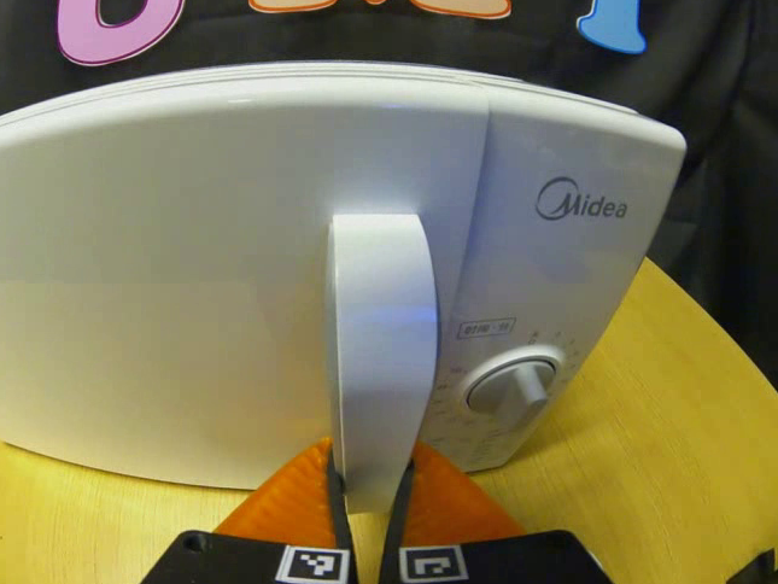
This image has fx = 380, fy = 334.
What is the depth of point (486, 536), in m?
0.074
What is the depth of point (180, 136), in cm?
7.0
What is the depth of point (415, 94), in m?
0.071
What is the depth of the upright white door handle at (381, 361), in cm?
7.8
